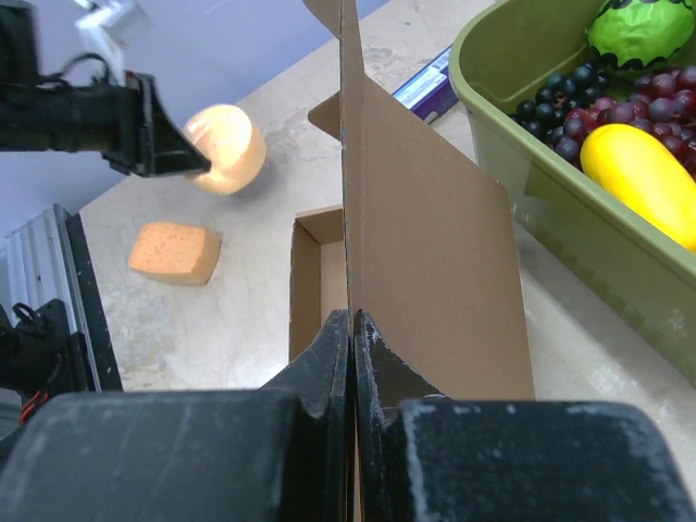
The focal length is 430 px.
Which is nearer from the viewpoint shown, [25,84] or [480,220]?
[480,220]

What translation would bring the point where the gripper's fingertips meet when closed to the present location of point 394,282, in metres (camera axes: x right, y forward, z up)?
(0.017, 0.027, 0.012)

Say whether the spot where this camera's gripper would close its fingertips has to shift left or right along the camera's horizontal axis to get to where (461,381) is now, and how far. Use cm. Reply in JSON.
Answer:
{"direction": "right", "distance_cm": 5.4}

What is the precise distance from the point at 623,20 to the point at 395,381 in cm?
43.9

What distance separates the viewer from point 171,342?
50.5cm

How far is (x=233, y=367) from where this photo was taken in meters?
0.465

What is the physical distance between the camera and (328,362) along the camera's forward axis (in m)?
0.096

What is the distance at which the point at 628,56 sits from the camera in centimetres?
38.2

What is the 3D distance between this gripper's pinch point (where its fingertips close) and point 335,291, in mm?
267

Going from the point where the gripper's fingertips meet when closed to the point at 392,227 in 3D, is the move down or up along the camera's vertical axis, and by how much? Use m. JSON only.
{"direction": "up", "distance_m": 0.035}

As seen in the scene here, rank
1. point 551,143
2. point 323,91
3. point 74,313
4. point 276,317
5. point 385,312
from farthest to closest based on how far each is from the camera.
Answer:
1. point 323,91
2. point 74,313
3. point 276,317
4. point 551,143
5. point 385,312

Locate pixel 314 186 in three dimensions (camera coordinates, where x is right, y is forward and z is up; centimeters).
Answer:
(-5.4, 55.2, 10.4)

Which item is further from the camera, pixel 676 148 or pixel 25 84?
pixel 25 84

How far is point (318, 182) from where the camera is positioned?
55.4 cm

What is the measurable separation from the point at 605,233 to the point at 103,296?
23.02 inches

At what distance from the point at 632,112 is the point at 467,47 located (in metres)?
0.146

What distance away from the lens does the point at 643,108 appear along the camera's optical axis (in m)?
0.355

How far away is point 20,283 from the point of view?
0.622 metres

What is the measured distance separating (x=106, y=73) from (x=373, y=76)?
35.2cm

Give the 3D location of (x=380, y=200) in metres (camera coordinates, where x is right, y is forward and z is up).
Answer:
(0.010, 0.180, 0.028)

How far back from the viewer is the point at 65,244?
64.6 centimetres

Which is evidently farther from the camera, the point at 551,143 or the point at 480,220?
the point at 551,143

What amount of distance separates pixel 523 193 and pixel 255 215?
33.8 centimetres

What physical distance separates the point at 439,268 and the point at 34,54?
0.368m

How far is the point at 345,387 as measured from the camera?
8.6 centimetres

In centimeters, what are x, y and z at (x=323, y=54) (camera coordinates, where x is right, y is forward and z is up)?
(-5.3, 67.7, 33.9)

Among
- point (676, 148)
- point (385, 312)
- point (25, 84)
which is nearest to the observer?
point (385, 312)
